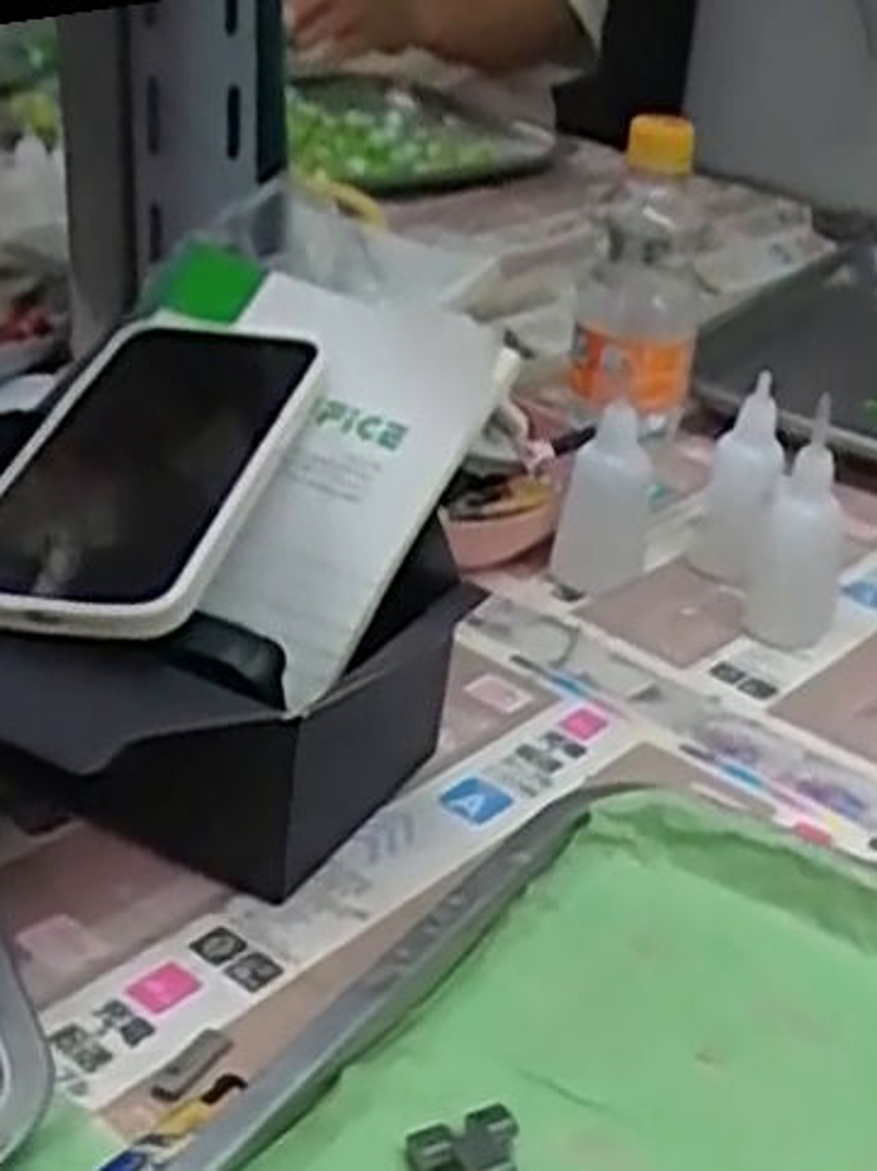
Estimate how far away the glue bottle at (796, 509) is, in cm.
64.0
